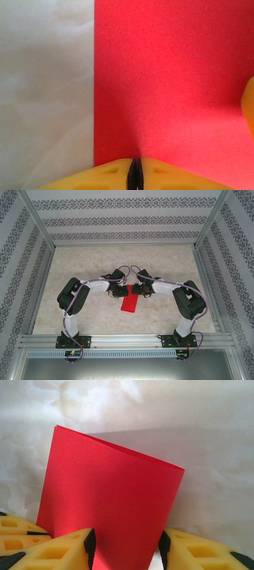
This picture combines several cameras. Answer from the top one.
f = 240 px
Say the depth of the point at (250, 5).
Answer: The point at (250, 5) sits about 8.4 cm away.
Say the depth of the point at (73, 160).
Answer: The point at (73, 160) sits about 8.1 cm away.
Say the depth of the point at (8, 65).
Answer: The point at (8, 65) sits about 6.2 cm away.
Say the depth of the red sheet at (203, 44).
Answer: The red sheet at (203, 44) sits about 8.4 cm away.
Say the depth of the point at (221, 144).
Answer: The point at (221, 144) sits about 10.4 cm away.
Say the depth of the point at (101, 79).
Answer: The point at (101, 79) sits about 7.6 cm away.
